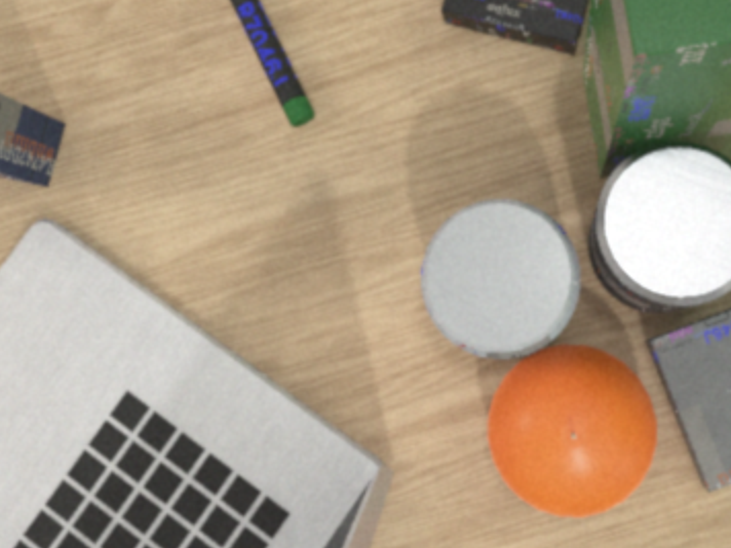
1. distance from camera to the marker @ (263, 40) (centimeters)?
58.6 cm
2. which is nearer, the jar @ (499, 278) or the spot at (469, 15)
The jar @ (499, 278)
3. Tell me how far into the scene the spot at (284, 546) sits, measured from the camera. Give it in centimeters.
56.7 cm
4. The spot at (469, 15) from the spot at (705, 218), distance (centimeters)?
18.6 cm
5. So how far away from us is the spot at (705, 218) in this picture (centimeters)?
44.5 cm
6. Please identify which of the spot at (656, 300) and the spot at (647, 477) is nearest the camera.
The spot at (656, 300)
